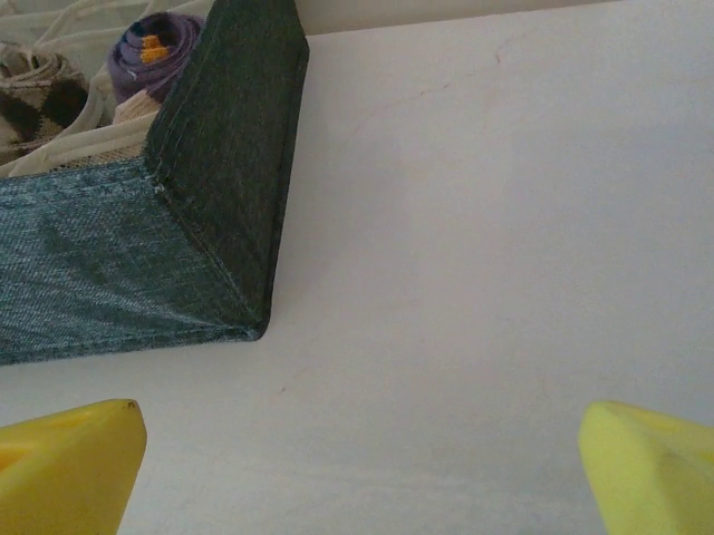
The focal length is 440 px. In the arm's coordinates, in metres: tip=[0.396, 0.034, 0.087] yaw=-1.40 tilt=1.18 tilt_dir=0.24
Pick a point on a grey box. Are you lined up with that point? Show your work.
Grey box: at (167, 222)
Going straight down, the gripper lands at: (396, 505)
Gap right in the picture ≈ -0.065 m
Gap up in the picture ≈ 0.071 m
Picture right, in the arm's axes = (cos(yaw), sin(yaw)) = (cos(-1.40), sin(-1.40)) = (0.170, -0.985)
Picture up, in the arm's axes = (-sin(yaw), cos(yaw)) = (0.985, 0.170)
Move = gap right × picture right + gap up × picture up = -0.065 × (0.170, -0.985) + 0.071 × (0.985, 0.170) = (0.059, 0.076) m
Goal = tip + move = (0.396, 0.034) + (0.059, 0.076) = (0.455, 0.110) m
Distance to move = √(0.059² + 0.076²) = 0.096 m
Lined up (within 0.02 m)? 0.096 ≥ 0.02, so no
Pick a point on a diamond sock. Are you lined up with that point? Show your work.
Diamond sock: at (34, 95)
Going straight down, the gripper lands at: (396, 505)
Gap right in the picture ≈ -0.152 m
Gap up in the picture ≈ 0.157 m
Picture right, in the arm's axes = (cos(yaw), sin(yaw)) = (cos(-1.40), sin(-1.40)) = (0.170, -0.985)
Picture up, in the arm's axes = (-sin(yaw), cos(yaw)) = (0.985, 0.170)
Move = gap right × picture right + gap up × picture up = -0.152 × (0.170, -0.985) + 0.157 × (0.985, 0.170) = (0.129, 0.176) m
Goal = tip + move = (0.396, 0.034) + (0.129, 0.176) = (0.525, 0.210) m
Distance to move = √(0.129² + 0.176²) = 0.218 m
Lined up (within 0.02 m)? 0.218 ≥ 0.02, so no
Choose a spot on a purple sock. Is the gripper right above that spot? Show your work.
Purple sock: at (156, 50)
Going straight down, the gripper lands at: (396, 505)
Gap right in the picture ≈ -0.083 m
Gap up in the picture ≈ 0.153 m
Picture right, in the arm's axes = (cos(yaw), sin(yaw)) = (cos(-1.40), sin(-1.40)) = (0.170, -0.985)
Picture up, in the arm's axes = (-sin(yaw), cos(yaw)) = (0.985, 0.170)
Move = gap right × picture right + gap up × picture up = -0.083 × (0.170, -0.985) + 0.153 × (0.985, 0.170) = (0.137, 0.108) m
Goal = tip + move = (0.396, 0.034) + (0.137, 0.108) = (0.533, 0.142) m
Distance to move = √(0.137² + 0.108²) = 0.174 m
Lined up (within 0.02 m)? 0.174 ≥ 0.02, so no
